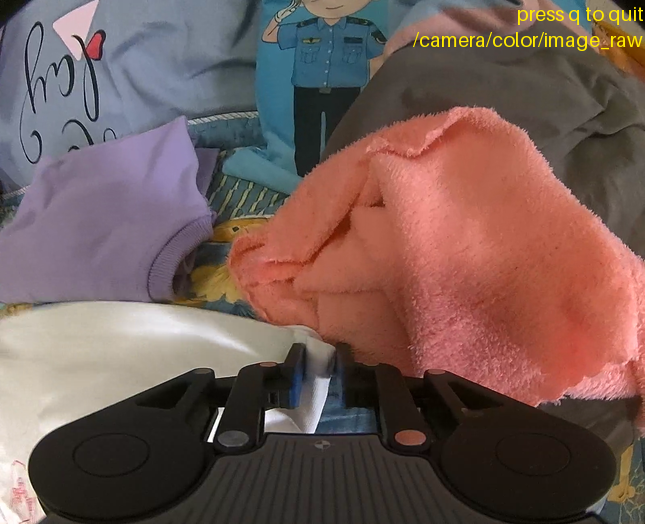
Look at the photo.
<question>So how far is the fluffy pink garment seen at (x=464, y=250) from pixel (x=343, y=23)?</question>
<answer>8.3 in</answer>
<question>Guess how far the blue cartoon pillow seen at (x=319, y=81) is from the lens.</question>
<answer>8.0 in</answer>
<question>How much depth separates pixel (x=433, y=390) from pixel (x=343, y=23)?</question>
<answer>3.9 in</answer>
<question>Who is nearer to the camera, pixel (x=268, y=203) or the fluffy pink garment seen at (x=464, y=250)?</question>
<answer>the fluffy pink garment seen at (x=464, y=250)</answer>
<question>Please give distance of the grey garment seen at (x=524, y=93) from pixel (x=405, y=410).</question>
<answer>7.3 in</answer>
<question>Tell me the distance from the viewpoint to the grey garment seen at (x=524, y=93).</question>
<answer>4.8 in</answer>
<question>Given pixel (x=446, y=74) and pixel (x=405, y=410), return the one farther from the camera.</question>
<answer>pixel (x=446, y=74)</answer>
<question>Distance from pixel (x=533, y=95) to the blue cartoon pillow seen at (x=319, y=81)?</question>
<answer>6.4 in</answer>
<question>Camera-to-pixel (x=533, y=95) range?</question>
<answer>4.8 in</answer>
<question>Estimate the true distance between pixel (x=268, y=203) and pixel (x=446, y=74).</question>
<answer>7.0 in</answer>
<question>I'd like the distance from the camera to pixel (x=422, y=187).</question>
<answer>5.1 in</answer>
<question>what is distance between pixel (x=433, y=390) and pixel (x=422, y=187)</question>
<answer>3.6 in</answer>
